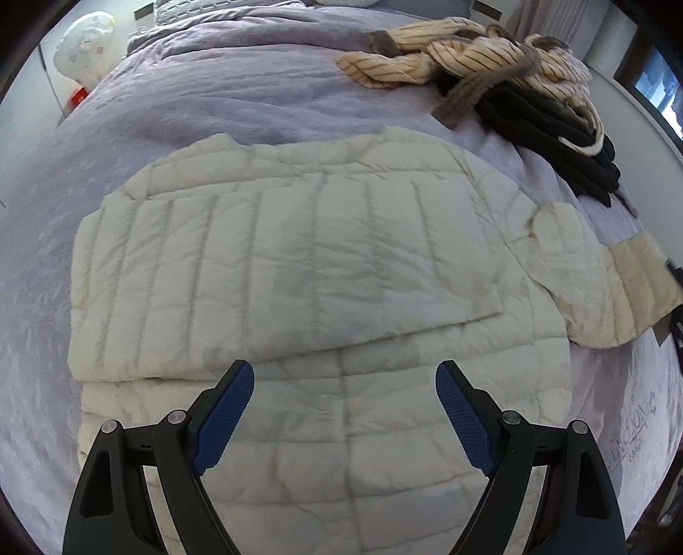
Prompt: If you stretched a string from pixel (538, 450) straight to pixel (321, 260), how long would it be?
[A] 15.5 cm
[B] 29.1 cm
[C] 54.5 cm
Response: [A] 15.5 cm

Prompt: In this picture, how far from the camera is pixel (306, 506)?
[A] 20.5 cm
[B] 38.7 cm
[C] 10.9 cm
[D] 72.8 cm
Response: [C] 10.9 cm

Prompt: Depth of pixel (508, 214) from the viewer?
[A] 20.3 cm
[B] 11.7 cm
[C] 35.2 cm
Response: [A] 20.3 cm

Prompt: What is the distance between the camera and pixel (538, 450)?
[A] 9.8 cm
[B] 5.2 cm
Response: [B] 5.2 cm

